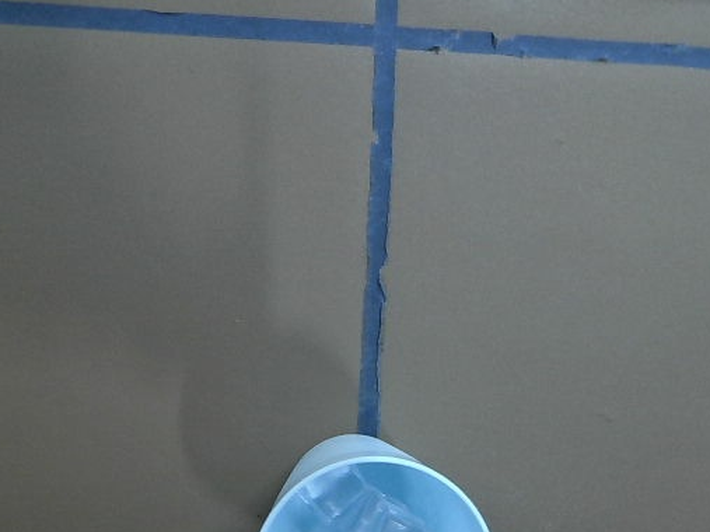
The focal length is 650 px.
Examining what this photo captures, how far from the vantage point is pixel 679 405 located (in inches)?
11.61

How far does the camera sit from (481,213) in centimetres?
29.0

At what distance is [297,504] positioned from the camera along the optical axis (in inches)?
10.57

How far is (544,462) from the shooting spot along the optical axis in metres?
0.288

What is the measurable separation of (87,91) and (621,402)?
269 millimetres

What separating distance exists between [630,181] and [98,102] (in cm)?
23.5

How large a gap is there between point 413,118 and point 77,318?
0.552 ft

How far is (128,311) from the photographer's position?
0.899ft

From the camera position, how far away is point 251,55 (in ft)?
0.931

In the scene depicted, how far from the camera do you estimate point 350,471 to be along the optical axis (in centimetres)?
27.4

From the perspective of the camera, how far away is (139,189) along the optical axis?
277mm

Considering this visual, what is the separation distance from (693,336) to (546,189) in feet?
0.310

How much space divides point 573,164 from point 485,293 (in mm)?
70

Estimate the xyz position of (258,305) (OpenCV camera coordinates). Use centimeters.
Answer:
(-4.2, 1.7, 27.9)

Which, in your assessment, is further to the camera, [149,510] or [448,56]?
[448,56]

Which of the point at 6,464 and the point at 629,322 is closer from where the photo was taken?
the point at 6,464

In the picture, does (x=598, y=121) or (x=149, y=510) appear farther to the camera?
(x=598, y=121)

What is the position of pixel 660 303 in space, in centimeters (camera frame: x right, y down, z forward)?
(13.7, 1.7, 29.6)

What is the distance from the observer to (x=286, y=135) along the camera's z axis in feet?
0.930

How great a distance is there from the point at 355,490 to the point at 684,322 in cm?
16.6

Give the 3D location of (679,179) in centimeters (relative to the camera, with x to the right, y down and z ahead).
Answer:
(14.6, -3.9, 29.9)
